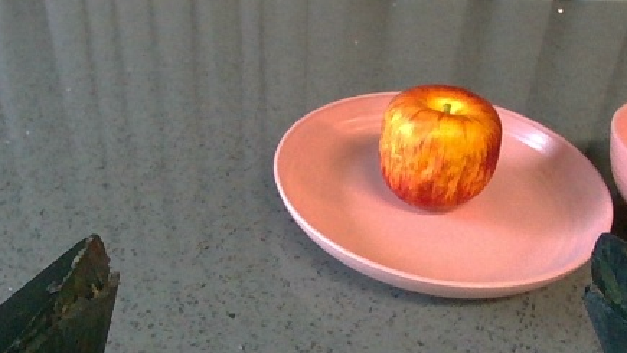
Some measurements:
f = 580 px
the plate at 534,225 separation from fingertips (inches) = 10.6
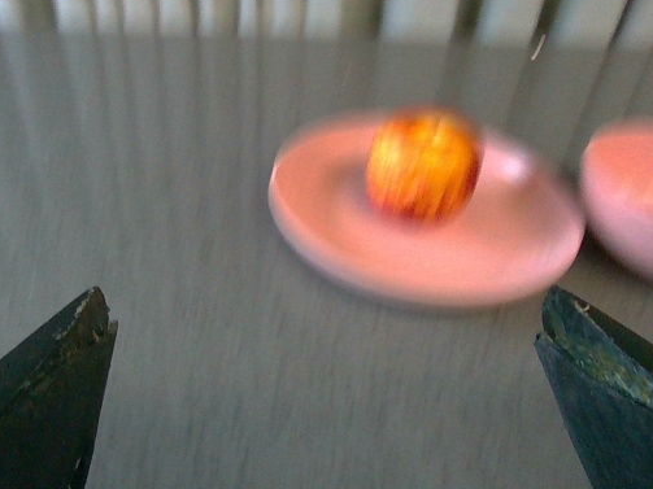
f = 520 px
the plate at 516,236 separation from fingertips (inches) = 10.7
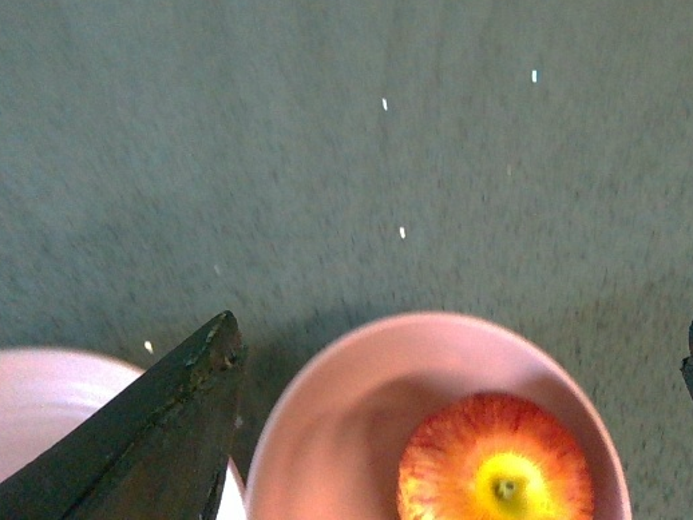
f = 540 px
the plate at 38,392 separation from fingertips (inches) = 7.9
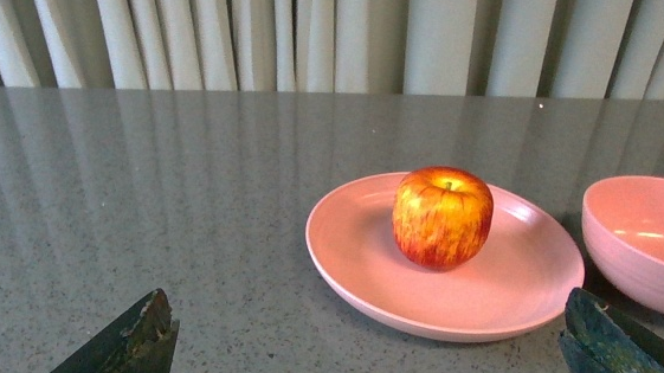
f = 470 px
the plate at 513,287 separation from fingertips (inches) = 10.3
